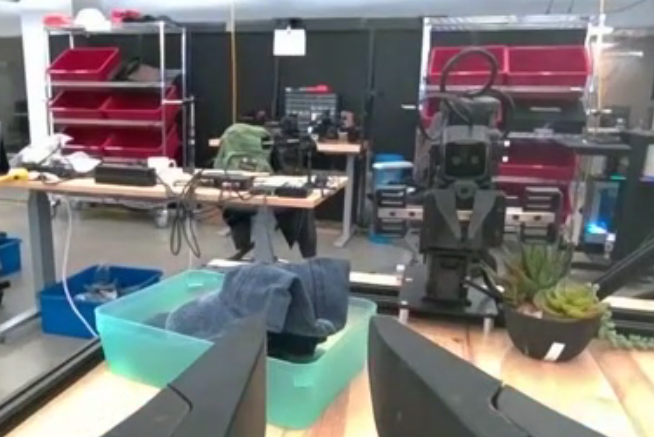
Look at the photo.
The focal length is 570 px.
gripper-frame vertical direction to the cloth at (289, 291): down
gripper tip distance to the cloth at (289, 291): 0.43 m
